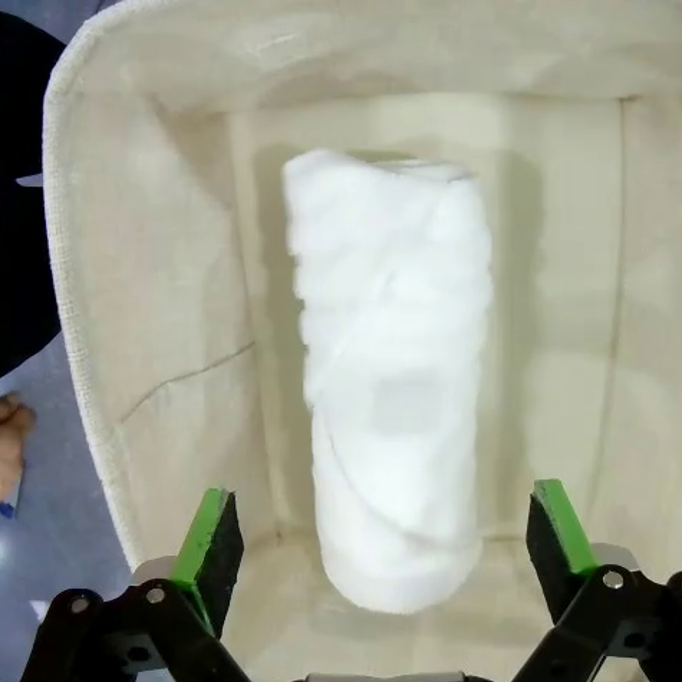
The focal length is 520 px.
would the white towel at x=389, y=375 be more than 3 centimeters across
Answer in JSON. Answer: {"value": true}
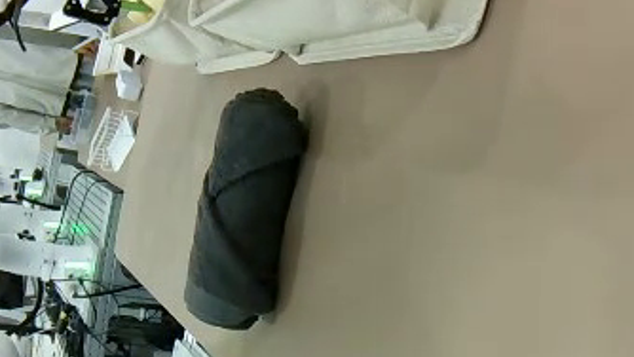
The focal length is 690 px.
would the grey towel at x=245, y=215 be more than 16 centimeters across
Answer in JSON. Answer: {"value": false}
